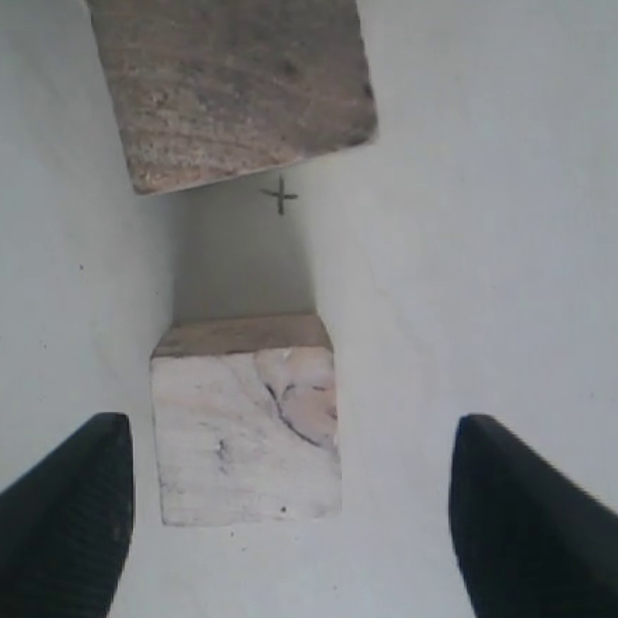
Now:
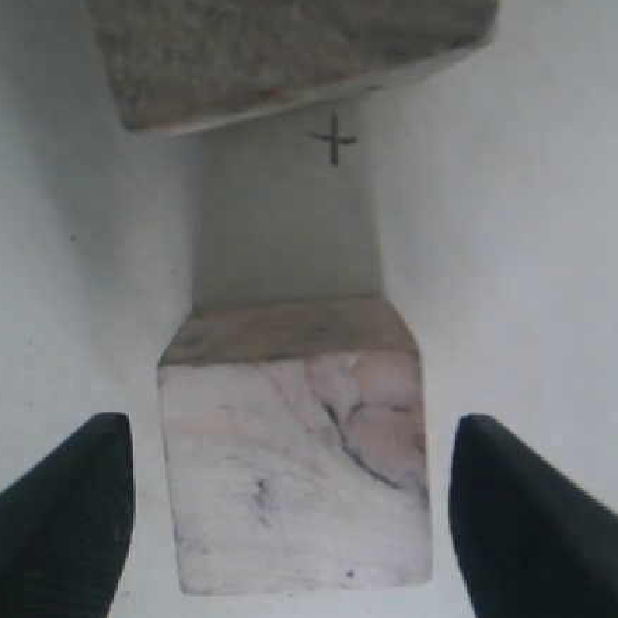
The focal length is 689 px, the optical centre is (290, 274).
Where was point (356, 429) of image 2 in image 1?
[288, 403]
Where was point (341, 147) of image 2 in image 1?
[285, 202]
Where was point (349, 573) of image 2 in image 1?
[283, 509]
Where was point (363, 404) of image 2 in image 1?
[294, 385]
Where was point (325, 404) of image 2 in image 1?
[267, 385]
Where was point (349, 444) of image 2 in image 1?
[283, 414]
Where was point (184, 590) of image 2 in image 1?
[165, 523]
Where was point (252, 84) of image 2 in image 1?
[220, 167]
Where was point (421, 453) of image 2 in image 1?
[333, 420]
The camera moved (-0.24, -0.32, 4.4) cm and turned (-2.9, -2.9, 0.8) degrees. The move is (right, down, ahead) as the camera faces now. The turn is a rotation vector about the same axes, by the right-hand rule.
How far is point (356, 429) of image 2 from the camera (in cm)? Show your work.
Match in image 1: (288, 403)
Lens distortion: small
With the camera's turn undone = (288, 403) rotated by (2.9, 2.9, -0.8) degrees = (324, 367)
Parallax in y = 367 - 429 = -62 px
Pixels from centre = 367 - 274 = 93 px
Depth = (focal length * move down - pixels from centre * move ahead) / parallax = (689 * (-0.32) - 93 * 4.4) / (-62) = (-220.48 - 409.2) / (-62) = -629.68 / (-62) = 10.2 cm
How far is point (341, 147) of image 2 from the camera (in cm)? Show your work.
Match in image 1: (285, 202)
Lens distortion: small
With the camera's turn undone = (285, 202) rotated by (2.9, 2.9, -0.8) degrees = (319, 166)
Parallax in x = 319 - 341 = -22 px
Pixels from centre = 319 - 290 = 29 px
Depth = (focal length * move right - pixels from centre * move ahead) / parallax = (689 * (-0.24) - 29 * 4.4) / (-22) = (-165.36 - 127.6) / (-22) = -292.96 / (-22) = 13.3 cm
